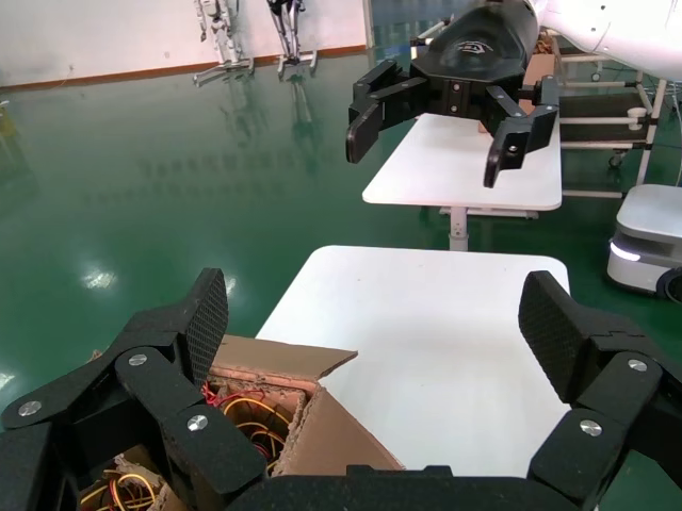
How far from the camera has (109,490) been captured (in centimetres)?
38.0

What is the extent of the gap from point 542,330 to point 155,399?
0.110 m

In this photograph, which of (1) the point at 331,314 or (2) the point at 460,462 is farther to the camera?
(1) the point at 331,314

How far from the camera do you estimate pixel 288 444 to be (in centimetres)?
37.0

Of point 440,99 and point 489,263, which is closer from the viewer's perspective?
point 440,99

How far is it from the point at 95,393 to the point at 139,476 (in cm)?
34.0

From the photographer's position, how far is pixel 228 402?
0.429 metres

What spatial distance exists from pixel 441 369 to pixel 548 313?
57.0 centimetres

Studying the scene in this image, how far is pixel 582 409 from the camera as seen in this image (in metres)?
0.086

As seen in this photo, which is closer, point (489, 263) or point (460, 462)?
point (460, 462)

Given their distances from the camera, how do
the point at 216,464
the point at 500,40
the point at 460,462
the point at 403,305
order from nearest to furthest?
the point at 216,464 → the point at 500,40 → the point at 460,462 → the point at 403,305

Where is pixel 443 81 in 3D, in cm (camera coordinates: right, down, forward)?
(7.5, -12.7, 33.8)

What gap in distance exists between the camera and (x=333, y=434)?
396 millimetres

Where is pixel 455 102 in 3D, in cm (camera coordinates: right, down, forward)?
(8.6, -11.5, 34.6)

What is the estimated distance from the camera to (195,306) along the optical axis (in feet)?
0.438

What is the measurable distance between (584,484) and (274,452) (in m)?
0.380

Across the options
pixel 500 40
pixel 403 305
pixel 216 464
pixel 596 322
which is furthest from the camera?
pixel 403 305

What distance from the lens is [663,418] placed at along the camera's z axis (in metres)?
0.099

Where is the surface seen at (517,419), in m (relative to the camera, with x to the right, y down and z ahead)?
(0.232, 0.216, 0.600)

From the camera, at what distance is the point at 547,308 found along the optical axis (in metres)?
0.138

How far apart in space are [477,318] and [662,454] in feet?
2.209

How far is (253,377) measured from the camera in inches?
17.08
